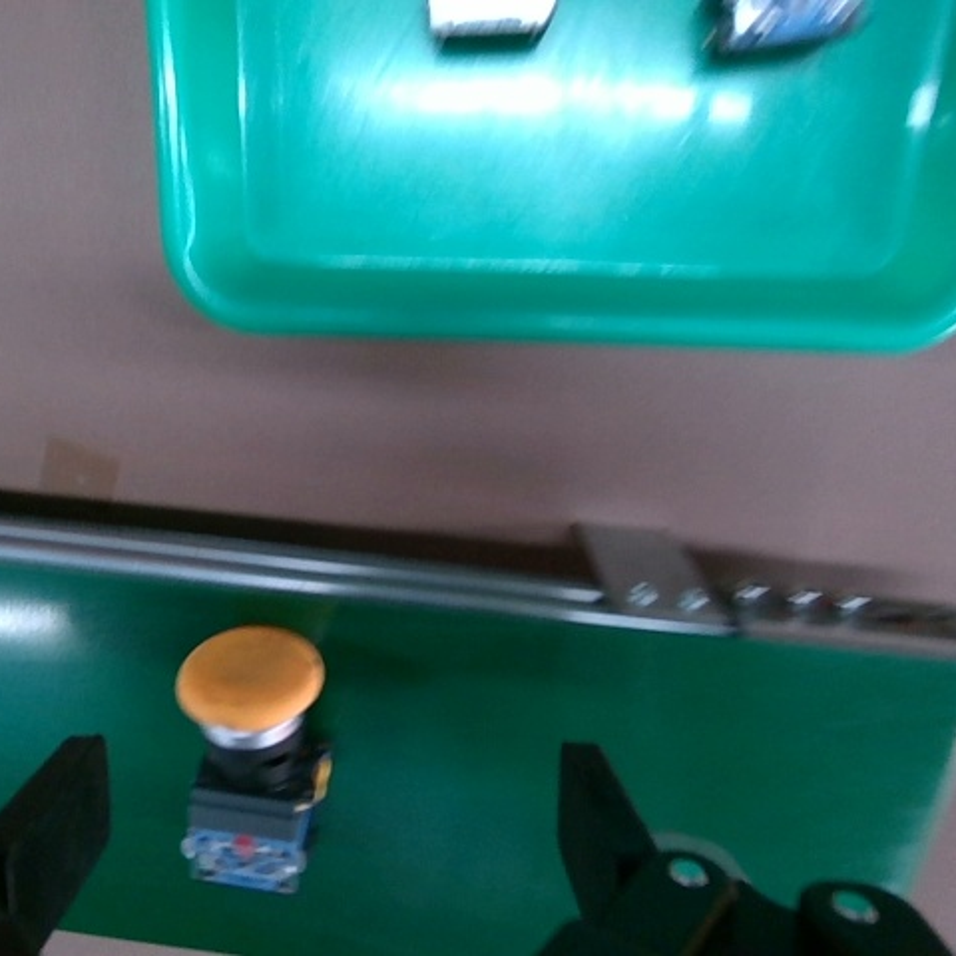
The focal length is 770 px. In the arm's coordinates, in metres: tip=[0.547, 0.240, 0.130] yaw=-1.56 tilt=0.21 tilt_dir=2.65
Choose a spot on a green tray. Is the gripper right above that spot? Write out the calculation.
Green tray: at (600, 184)
Spot straight below the gripper: (373, 624)
Error right in the picture ≈ 0.067 m
Error up in the picture ≈ 0.122 m
Picture right, in the arm's axes = (cos(yaw), sin(yaw)) = (cos(-1.56), sin(-1.56)) = (0.011, -1.000)
Picture up, in the arm's axes = (-sin(yaw), cos(yaw)) = (1.000, 0.011)
Move = error right · picture right + error up · picture up = 0.067 · (0.011, -1.000) + 0.122 · (1.000, 0.011) = (0.123, -0.066) m
New position = tip + move = (0.547, 0.240) + (0.123, -0.066) = (0.670, 0.174) m
Length of the move = √(0.123² + (-0.066)²) = 0.140 m
Lined up (within 0.02 m)? 0.140 ≥ 0.02, so no
